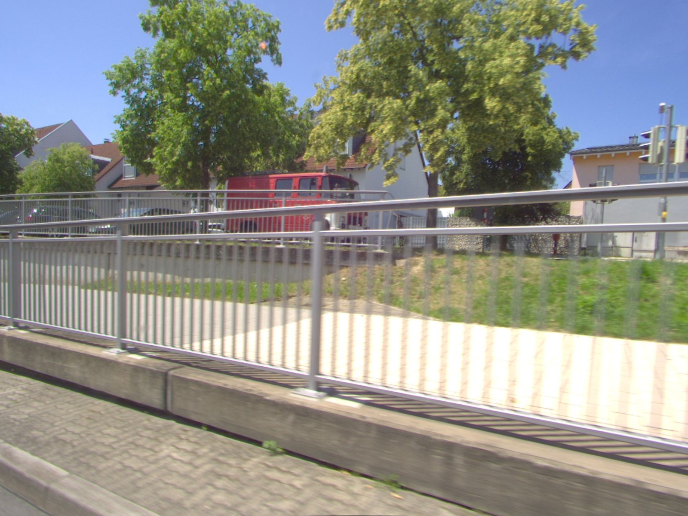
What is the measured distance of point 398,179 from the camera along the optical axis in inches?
369

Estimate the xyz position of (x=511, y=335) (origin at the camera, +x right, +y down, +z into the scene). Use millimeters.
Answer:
(2093, 928, 5208)

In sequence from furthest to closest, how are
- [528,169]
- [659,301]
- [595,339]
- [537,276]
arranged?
[528,169], [537,276], [659,301], [595,339]

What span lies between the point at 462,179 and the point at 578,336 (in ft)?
51.1

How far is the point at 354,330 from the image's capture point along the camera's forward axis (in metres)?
5.46

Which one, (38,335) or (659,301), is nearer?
(38,335)

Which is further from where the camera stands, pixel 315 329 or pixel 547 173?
pixel 547 173

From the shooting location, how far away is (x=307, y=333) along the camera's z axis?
5343mm

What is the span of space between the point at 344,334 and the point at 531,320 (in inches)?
103

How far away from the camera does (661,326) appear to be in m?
5.25

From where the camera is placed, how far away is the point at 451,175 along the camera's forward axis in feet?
68.5

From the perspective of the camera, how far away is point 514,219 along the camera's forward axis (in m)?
19.1

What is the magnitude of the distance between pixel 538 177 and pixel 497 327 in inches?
583

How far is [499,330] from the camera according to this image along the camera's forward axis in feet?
18.1

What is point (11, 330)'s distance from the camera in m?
5.46

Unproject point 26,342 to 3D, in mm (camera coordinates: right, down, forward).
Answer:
(-3699, 948, 4990)

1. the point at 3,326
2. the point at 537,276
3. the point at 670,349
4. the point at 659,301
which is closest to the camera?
the point at 670,349

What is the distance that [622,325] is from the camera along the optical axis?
5.41 meters

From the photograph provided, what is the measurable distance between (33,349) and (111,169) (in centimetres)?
5241

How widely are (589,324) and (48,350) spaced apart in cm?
647

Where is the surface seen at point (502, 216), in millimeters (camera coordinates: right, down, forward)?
(7240, -1837, 19126)

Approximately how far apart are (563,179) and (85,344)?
72.9 feet
